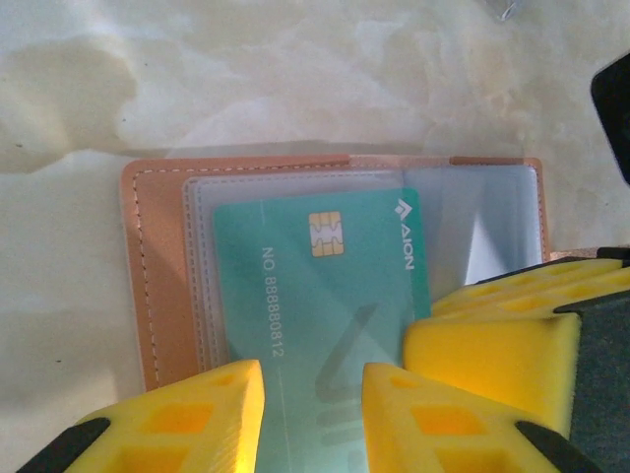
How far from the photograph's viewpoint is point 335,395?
4.00 inches

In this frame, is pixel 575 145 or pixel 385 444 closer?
pixel 385 444

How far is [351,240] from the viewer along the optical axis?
0.103 m

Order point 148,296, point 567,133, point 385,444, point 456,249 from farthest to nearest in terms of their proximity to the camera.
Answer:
1. point 567,133
2. point 456,249
3. point 148,296
4. point 385,444

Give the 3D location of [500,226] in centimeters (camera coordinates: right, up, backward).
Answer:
(7.2, 0.5, -14.3)

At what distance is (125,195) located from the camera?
88mm

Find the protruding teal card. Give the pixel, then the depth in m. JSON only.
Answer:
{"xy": [325, 285], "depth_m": 0.100}

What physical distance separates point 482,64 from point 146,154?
132 mm

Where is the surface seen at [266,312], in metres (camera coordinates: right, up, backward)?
(-0.010, -0.018, -0.096)

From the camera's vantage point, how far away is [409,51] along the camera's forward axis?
132 mm

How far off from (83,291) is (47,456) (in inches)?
1.48

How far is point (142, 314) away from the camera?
0.089 m

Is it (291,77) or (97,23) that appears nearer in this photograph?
(97,23)

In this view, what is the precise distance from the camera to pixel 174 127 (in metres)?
0.094

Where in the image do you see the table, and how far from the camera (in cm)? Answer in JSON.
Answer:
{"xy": [295, 79], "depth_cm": 11.1}

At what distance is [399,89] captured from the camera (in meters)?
0.130

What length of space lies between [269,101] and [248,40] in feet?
0.055

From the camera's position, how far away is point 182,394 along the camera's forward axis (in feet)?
0.237

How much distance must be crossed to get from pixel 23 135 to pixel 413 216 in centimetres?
9.5
